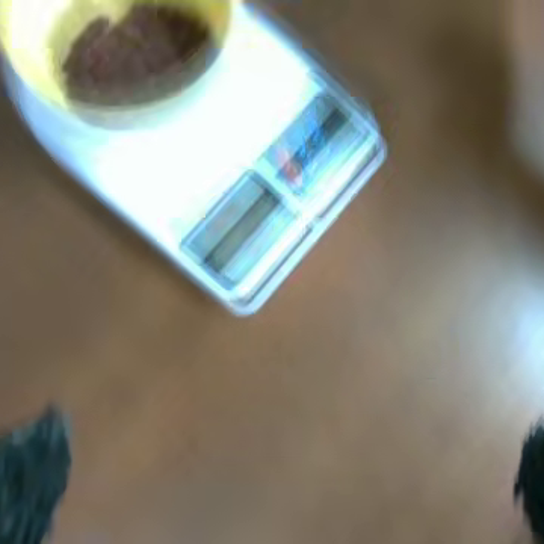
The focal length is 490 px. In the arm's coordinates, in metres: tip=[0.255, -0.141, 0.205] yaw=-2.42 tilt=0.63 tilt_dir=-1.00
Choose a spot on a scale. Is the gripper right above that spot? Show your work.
Scale: at (233, 176)
Going straight down, the gripper lands at: (262, 382)
Gap right in the image ≈ -0.021 m
Gap up in the image ≈ 0.125 m
Image right, in the arm's axes = (cos(yaw), sin(yaw)) = (cos(-2.42), sin(-2.42)) = (-0.751, -0.661)
Image up, in the arm's axes = (-sin(yaw), cos(yaw)) = (0.661, -0.751)
Move = gap right * image right + gap up * image up = -0.021 * (-0.751, -0.661) + 0.125 * (0.661, -0.751) = (0.098, -0.080) m
New position = tip + move = (0.255, -0.141) + (0.098, -0.080) = (0.353, -0.221) m
Length of the move = sqrt(0.098^2 + (-0.080)^2) = 0.127 m
Lined up (within 0.02 m)? 0.127 >= 0.02, so no
